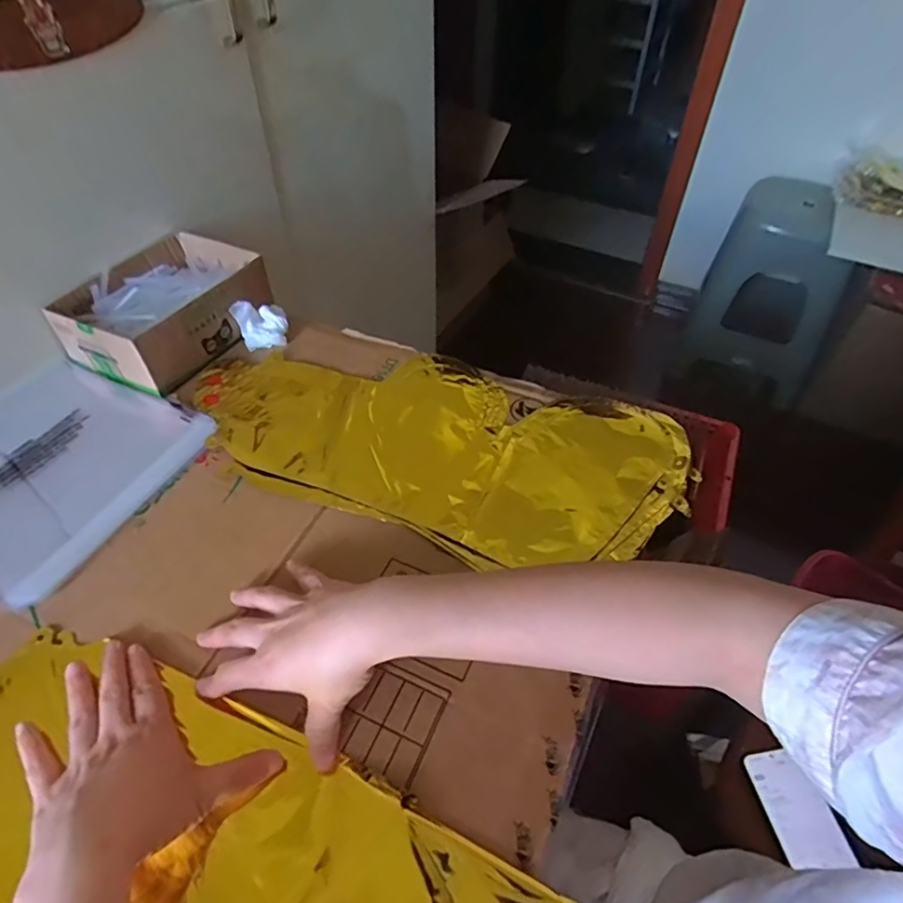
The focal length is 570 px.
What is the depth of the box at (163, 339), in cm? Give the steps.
Endpoints: (75, 363), (262, 258)
Actual size ≈ 23.5 cm
Size in the image = √((262 - 75)² + (363 - 258)²) = 214 px
Depth = focal length × actual size / size in the image = 570 × 23.5 / 214 = 62.6 cm
